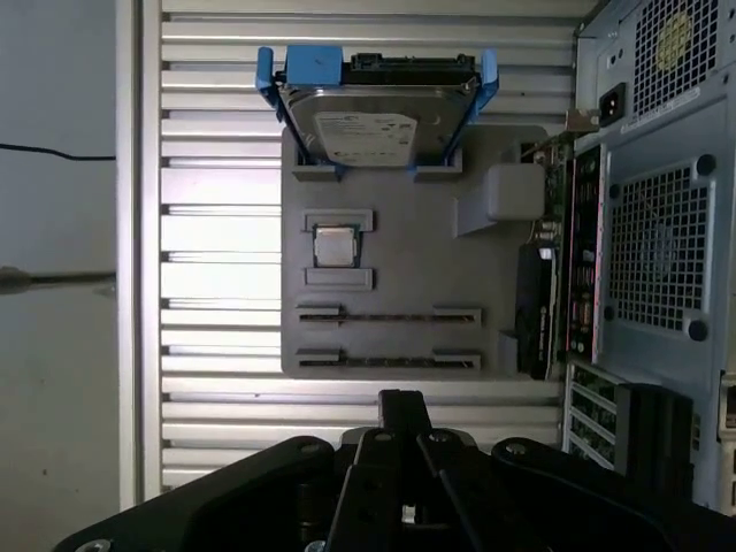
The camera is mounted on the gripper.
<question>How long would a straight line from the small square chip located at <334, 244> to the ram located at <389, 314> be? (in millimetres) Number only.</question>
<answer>72</answer>
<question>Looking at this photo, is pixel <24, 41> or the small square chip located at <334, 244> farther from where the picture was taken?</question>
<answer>pixel <24, 41></answer>
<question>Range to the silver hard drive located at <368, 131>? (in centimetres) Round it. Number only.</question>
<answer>28</answer>
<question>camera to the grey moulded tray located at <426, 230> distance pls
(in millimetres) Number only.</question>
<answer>368</answer>
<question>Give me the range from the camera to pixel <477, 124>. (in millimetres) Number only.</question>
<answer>368</answer>
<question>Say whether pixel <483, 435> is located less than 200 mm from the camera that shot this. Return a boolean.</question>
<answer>False</answer>
